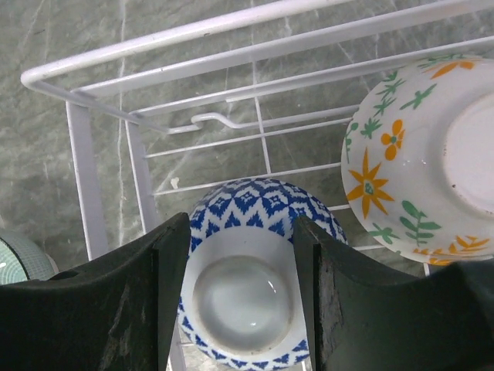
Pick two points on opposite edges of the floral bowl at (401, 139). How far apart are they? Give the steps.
Real size ~ 11.4 cm
Opposite edges: (417, 61), (417, 261)
Apparent size = 261 - 61 = 200 px
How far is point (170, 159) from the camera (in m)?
0.255
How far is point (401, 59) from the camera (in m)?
0.173
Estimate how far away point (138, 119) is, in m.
0.203
